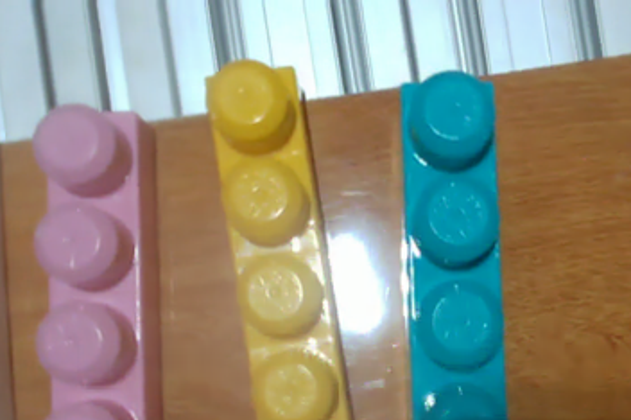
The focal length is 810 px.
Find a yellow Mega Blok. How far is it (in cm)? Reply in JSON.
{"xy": [271, 207], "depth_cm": 26.3}
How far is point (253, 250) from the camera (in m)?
0.274
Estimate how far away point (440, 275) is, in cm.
25.8
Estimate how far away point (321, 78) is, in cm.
30.6
